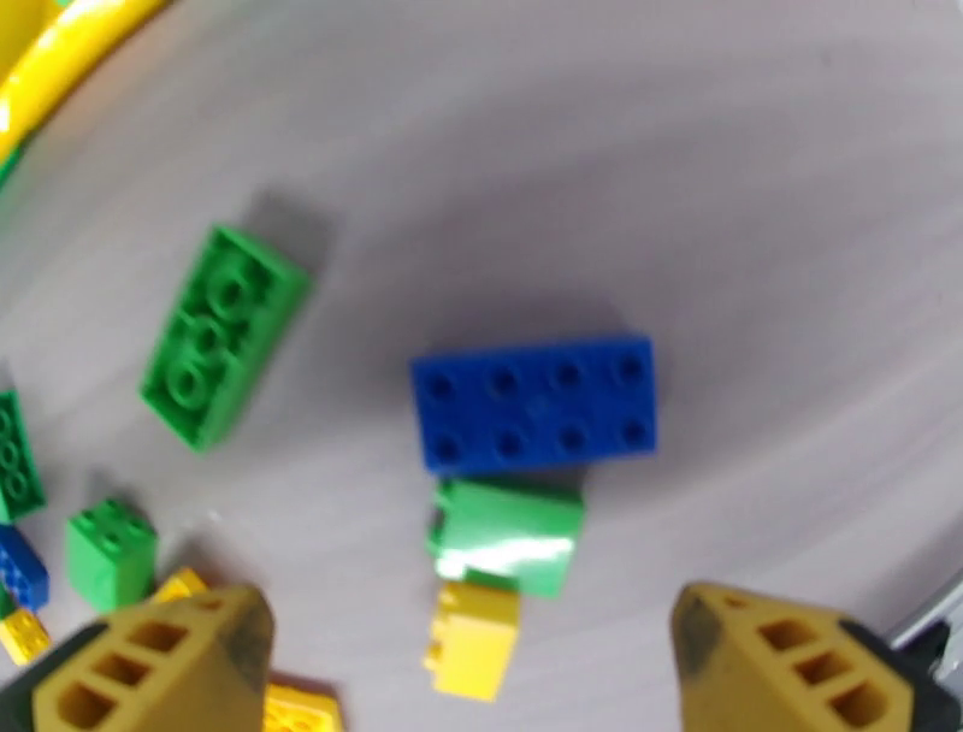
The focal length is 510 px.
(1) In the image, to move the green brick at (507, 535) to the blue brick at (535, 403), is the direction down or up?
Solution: Up.
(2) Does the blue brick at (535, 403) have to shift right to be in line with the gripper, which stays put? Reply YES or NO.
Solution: NO.
